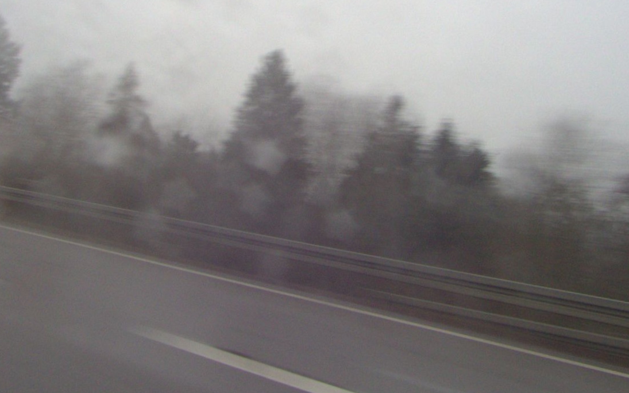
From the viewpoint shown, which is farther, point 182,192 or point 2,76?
point 2,76

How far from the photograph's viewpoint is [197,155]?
31376 mm

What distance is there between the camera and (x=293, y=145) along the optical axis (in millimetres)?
22164

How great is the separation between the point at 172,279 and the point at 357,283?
8.10 meters

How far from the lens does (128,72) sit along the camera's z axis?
5912cm

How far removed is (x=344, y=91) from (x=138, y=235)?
11.1 meters

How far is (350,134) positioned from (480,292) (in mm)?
16239

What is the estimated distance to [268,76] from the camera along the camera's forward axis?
54620 millimetres

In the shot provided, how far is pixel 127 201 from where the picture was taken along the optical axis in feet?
77.2

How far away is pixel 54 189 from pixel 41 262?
846 centimetres

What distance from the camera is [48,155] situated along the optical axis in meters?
19.0

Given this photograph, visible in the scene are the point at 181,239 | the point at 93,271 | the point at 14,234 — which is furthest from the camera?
the point at 181,239

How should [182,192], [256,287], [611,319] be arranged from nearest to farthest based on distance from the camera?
[611,319]
[256,287]
[182,192]

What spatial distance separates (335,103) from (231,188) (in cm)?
619

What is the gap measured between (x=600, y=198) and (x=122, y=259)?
1998 cm

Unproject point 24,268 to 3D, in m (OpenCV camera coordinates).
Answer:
(-4.04, 0.97, 7.61)

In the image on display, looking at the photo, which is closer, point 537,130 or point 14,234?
point 14,234

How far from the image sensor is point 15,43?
6199cm

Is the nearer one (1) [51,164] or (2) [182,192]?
(1) [51,164]

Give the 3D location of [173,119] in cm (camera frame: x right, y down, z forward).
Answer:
(-681, -354, 2680)

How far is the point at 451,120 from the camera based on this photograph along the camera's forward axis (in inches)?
1881

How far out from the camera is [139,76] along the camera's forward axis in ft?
196

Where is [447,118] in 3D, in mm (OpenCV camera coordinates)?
(10834, -6182, 47779)
